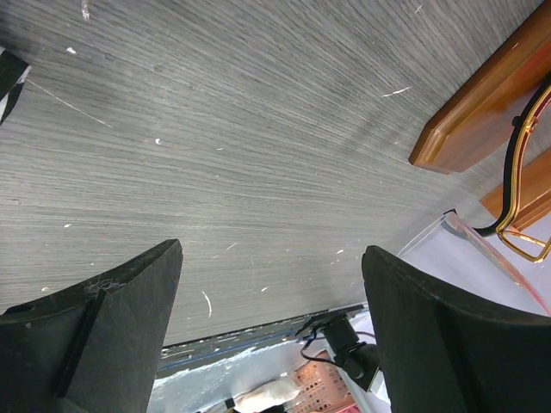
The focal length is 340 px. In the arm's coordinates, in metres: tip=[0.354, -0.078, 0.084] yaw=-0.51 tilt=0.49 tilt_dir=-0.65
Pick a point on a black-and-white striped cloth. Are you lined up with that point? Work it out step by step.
Black-and-white striped cloth: at (14, 69)
Spot straight below the gripper: (210, 142)
Error right in the picture ≈ -0.063 m
Error up in the picture ≈ 0.067 m
Picture right, in the arm's axes = (cos(yaw), sin(yaw)) = (cos(-0.51), sin(-0.51)) = (0.873, -0.488)
Picture up, in the arm's axes = (-sin(yaw), cos(yaw)) = (0.488, 0.873)
Move = error right · picture right + error up · picture up = -0.063 · (0.873, -0.488) + 0.067 · (0.488, 0.873) = (-0.022, 0.089) m
New position = tip + move = (0.354, -0.078) + (-0.022, 0.089) = (0.332, 0.011) m
Distance to move = √((-0.022)² + 0.089²) = 0.092 m
Lined up (within 0.02 m)? 0.092 ≥ 0.02, so no
